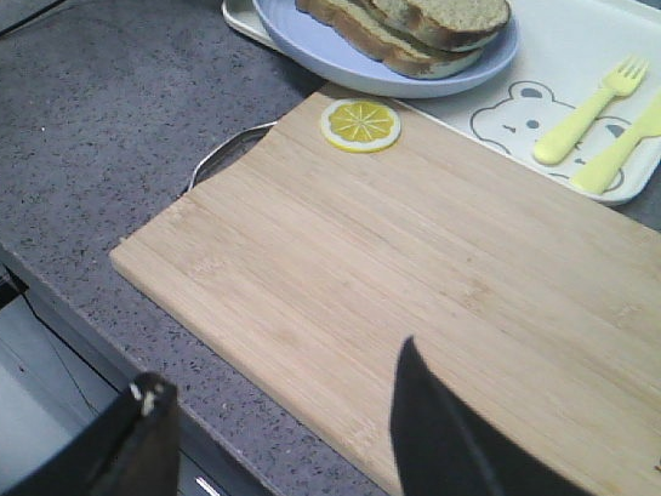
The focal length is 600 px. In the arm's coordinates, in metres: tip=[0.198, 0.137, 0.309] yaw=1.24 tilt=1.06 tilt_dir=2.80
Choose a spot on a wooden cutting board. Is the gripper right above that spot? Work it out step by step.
Wooden cutting board: pixel (317, 255)
Spot straight below the gripper: below the picture
Error right in the picture ≈ 0.028 m
Error up in the picture ≈ 0.182 m
Picture right, in the arm's axes = (cos(yaw), sin(yaw)) = (cos(1.24), sin(1.24)) = (0.325, 0.946)
Picture up, in the arm's axes = (-sin(yaw), cos(yaw)) = (-0.946, 0.325)
Move = error right * picture right + error up * picture up = 0.028 * (0.325, 0.946) + 0.182 * (-0.946, 0.325) = (-0.163, 0.086) m
Goal = tip + move = (0.198, 0.137) + (-0.163, 0.086) = (0.035, 0.223) m
Length of the move = sqrt((-0.163)^2 + 0.086^2) = 0.184 m
Lined up (within 0.02 m)? 0.184 >= 0.02, so no
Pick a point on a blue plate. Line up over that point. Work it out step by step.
Blue plate: pixel (343, 68)
Spot straight below the gripper: below the picture
Error right in the picture ≈ 0.053 m
Error up in the picture ≈ 0.328 m
Picture right, in the arm's axes = (cos(yaw), sin(yaw)) = (cos(1.24), sin(1.24)) = (0.325, 0.946)
Picture up, in the arm's axes = (-sin(yaw), cos(yaw)) = (-0.946, 0.325)
Move = error right * picture right + error up * picture up = 0.053 * (0.325, 0.946) + 0.328 * (-0.946, 0.325) = (-0.293, 0.157) m
Goal = tip + move = (0.198, 0.137) + (-0.293, 0.157) = (-0.095, 0.294) m
Length of the move = sqrt((-0.293)^2 + 0.157^2) = 0.332 m
Lined up before the move (within 0.02 m)? 0.332 >= 0.02, so no
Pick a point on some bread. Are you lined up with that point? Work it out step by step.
Bread: pixel (449, 10)
Spot straight below the gripper: below the picture
Error right in the picture ≈ 0.134 m
Error up in the picture ≈ 0.374 m
Picture right, in the arm's axes = (cos(yaw), sin(yaw)) = (cos(1.24), sin(1.24)) = (0.325, 0.946)
Picture up, in the arm's axes = (-sin(yaw), cos(yaw)) = (-0.946, 0.325)
Move = error right * picture right + error up * picture up = 0.134 * (0.325, 0.946) + 0.374 * (-0.946, 0.325) = (-0.310, 0.248) m
Goal = tip + move = (0.198, 0.137) + (-0.310, 0.248) = (-0.112, 0.385) m
Length of the move = sqrt((-0.310)^2 + 0.248^2) = 0.397 m
Lined up (within 0.02 m)? 0.397 >= 0.02, so no
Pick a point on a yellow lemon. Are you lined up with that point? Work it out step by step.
Yellow lemon: pixel (358, 125)
Spot straight below the gripper: below the picture
Error right in the picture ≈ 0.064 m
Error up in the picture ≈ 0.297 m
Picture right, in the arm's axes = (cos(yaw), sin(yaw)) = (cos(1.24), sin(1.24)) = (0.325, 0.946)
Picture up, in the arm's axes = (-sin(yaw), cos(yaw)) = (-0.946, 0.325)
Move = error right * picture right + error up * picture up = 0.064 * (0.325, 0.946) + 0.297 * (-0.946, 0.325) = (-0.260, 0.157) m
Goal = tip + move = (0.198, 0.137) + (-0.260, 0.157) = (-0.062, 0.294) m
Length of the move = sqrt((-0.260)^2 + 0.157^2) = 0.304 m
Lined up (within 0.02 m)? 0.304 >= 0.02, so no
